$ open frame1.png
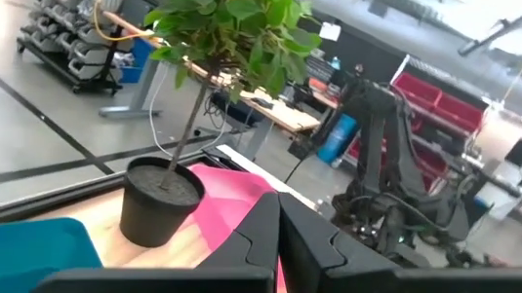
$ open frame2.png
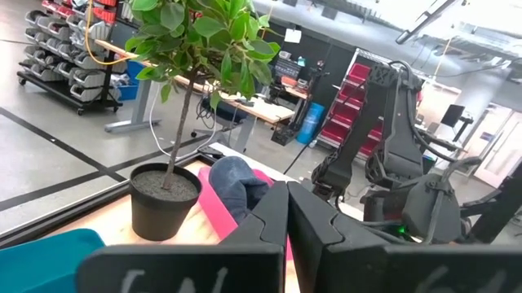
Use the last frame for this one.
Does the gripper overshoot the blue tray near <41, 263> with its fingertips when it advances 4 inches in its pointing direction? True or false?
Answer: False.
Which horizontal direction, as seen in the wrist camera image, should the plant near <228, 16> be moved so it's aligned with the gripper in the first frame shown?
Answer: Right.
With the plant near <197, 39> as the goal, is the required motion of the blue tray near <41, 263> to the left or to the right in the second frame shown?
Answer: Right.
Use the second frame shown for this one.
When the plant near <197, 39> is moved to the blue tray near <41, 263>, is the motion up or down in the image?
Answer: Down.
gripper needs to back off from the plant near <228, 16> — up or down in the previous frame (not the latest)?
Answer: Down.
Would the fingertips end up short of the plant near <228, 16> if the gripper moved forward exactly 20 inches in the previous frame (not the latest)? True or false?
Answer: False.
